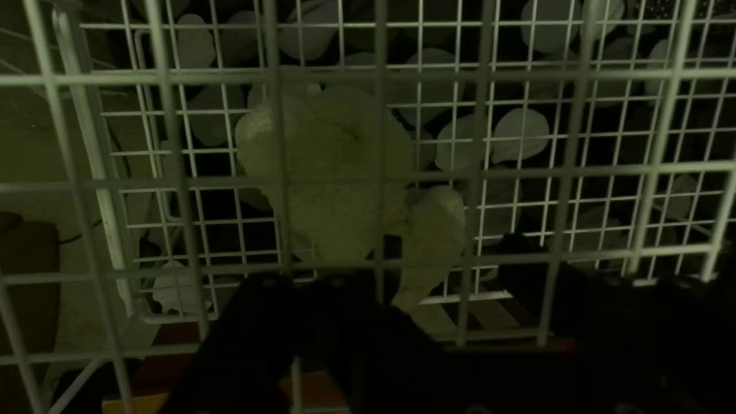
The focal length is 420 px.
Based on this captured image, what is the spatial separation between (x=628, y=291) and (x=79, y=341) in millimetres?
1768

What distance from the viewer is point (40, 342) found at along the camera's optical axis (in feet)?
4.36

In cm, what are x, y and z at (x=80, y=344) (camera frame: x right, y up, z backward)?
(-100.4, -46.7, -145.6)

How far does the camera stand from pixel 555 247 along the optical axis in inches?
5.59

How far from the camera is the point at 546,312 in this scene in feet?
0.47

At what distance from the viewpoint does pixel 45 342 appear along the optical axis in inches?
53.09

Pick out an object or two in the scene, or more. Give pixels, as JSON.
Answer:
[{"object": "pale soft toy", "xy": [341, 173]}, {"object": "white grid", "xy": [139, 138]}]

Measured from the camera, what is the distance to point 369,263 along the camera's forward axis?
0.14 m

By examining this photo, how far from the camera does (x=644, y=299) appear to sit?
0.385 feet

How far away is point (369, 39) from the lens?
51.0 centimetres

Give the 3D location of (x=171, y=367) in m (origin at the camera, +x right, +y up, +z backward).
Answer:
(-0.257, -0.204, -0.543)

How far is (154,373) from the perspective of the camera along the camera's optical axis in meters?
0.53
